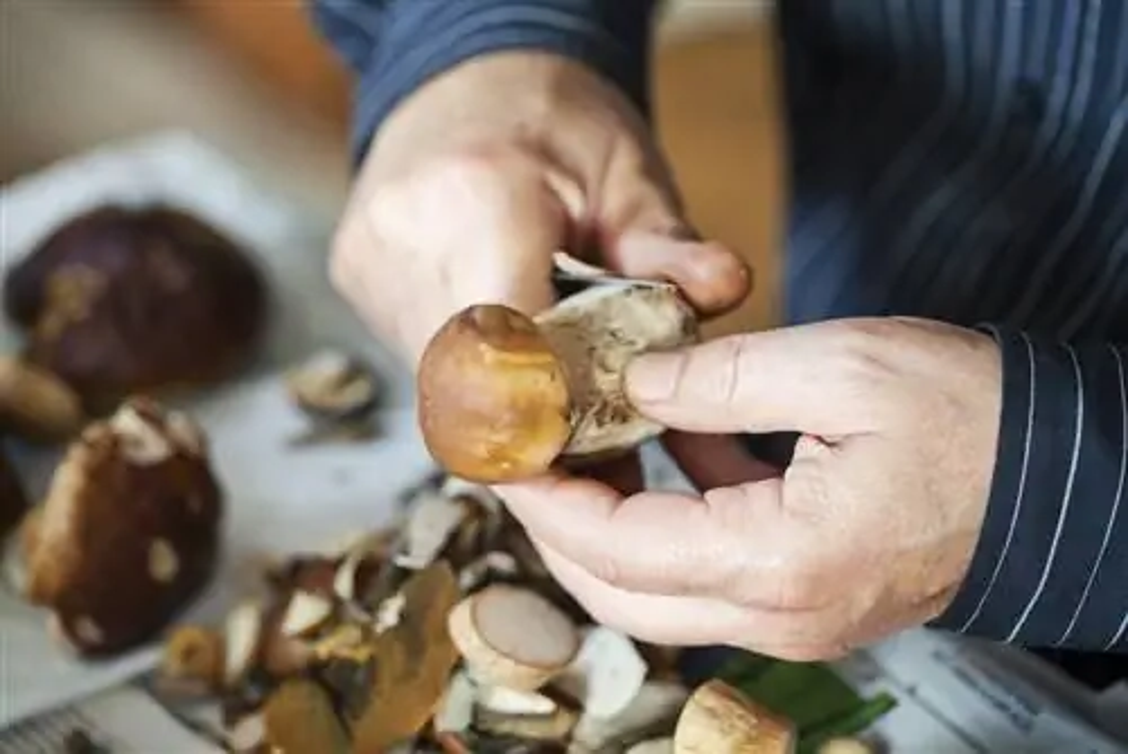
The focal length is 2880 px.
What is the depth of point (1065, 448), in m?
0.757
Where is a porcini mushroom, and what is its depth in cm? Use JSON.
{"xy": [544, 380], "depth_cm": 77.3}
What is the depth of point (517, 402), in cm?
76.8
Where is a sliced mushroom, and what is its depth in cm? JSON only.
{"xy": [513, 637], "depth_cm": 83.4}
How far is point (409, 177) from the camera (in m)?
0.894
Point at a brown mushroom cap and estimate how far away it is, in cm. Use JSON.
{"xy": [125, 529], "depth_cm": 94.3}
